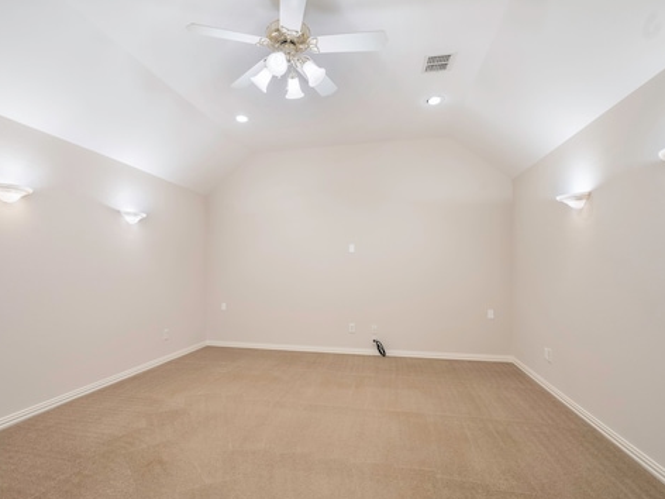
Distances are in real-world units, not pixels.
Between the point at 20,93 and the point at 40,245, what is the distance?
125cm

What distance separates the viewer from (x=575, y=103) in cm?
295

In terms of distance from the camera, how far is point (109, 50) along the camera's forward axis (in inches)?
98.4

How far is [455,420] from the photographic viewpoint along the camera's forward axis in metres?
2.88

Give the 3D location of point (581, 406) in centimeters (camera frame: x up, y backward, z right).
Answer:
(-141, -307, 218)

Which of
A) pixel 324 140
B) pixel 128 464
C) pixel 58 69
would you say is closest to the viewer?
pixel 128 464

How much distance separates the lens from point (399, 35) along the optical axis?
8.83ft

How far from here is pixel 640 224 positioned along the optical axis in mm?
2475

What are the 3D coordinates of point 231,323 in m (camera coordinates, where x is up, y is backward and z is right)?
(-1.27, -5.29, -1.75)

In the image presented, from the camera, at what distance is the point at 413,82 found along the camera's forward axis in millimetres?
3408

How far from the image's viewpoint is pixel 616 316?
2.68 metres

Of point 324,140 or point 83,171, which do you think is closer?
point 83,171

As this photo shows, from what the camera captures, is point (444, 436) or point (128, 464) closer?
point (128, 464)

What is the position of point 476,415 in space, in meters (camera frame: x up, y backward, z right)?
(-1.51, -3.00, 1.28)

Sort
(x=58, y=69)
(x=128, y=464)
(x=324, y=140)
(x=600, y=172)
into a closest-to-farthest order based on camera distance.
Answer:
(x=128, y=464), (x=58, y=69), (x=600, y=172), (x=324, y=140)

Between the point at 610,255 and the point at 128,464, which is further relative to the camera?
the point at 610,255

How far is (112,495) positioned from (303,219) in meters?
4.14

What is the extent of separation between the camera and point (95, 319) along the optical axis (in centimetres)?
321

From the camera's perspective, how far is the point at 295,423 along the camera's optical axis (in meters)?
2.68

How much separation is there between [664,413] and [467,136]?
354 centimetres

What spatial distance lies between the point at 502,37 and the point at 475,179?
245cm

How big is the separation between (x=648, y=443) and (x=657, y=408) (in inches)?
10.2

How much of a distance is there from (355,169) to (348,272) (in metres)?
1.61
